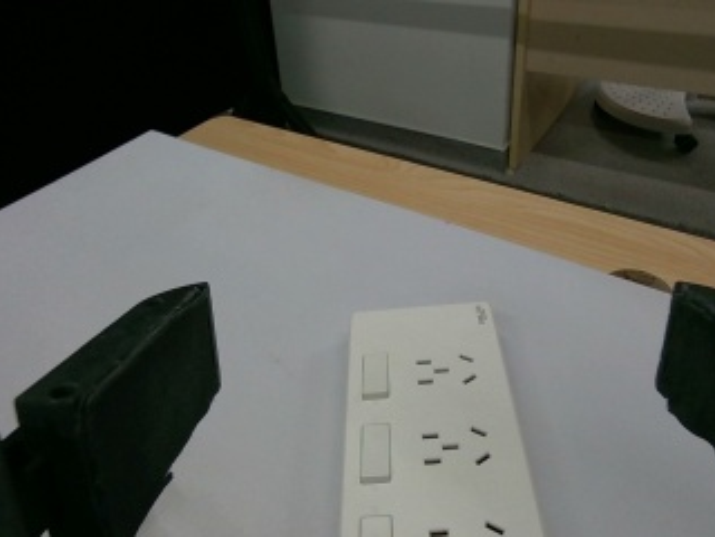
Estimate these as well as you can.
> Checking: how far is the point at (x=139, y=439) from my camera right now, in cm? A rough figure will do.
7 cm.
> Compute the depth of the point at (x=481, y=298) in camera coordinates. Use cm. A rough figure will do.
32 cm.
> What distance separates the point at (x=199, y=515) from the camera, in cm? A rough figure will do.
25 cm.
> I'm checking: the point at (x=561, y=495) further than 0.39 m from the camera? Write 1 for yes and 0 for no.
0
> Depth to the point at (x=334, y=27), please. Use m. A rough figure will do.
1.58 m.
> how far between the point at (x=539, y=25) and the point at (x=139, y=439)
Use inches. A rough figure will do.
57 in.
